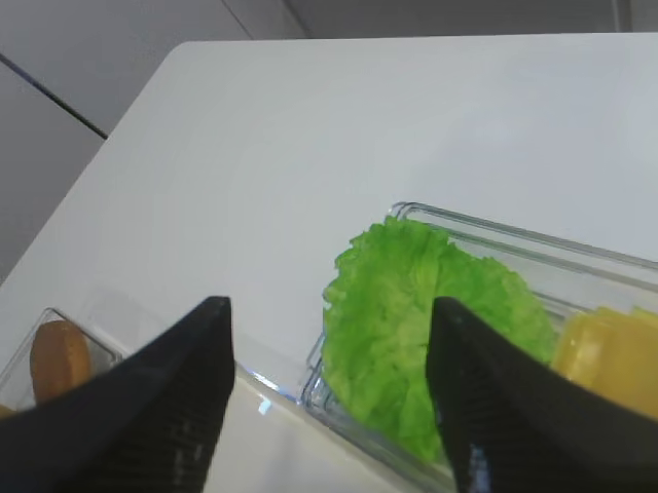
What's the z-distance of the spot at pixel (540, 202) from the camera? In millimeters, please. About 342 millimeters.
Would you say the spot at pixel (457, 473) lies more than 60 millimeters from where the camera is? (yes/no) yes
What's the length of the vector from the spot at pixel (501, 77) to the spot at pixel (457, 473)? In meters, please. The distance is about 0.383 meters.
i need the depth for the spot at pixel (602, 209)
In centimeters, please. It's 31.9 centimeters away.
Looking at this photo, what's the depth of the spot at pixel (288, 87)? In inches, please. I'd say 22.1 inches.
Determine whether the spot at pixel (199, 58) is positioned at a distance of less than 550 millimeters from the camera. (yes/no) no
